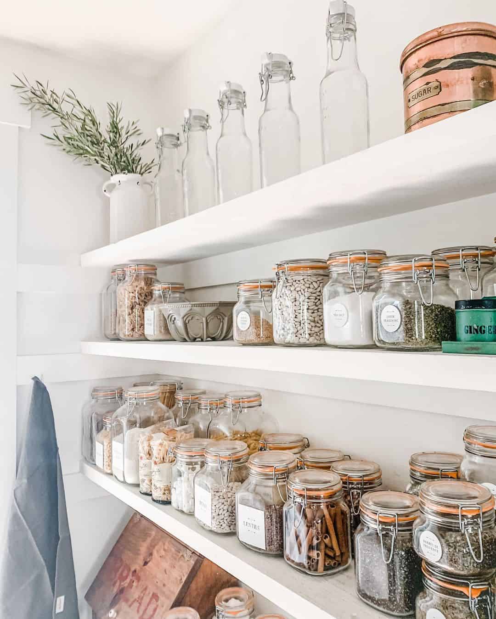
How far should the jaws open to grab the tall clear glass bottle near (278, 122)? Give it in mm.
The tall clear glass bottle near (278, 122): about 73mm.
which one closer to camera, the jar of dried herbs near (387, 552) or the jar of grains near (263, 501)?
Looks like the jar of dried herbs.
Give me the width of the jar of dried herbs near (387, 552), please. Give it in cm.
Looks like 8.6cm.
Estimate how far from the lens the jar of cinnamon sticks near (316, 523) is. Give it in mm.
About 1189mm.
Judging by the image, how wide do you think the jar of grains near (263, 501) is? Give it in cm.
I'd put it at 8.1cm.
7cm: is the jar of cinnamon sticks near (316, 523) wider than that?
yes
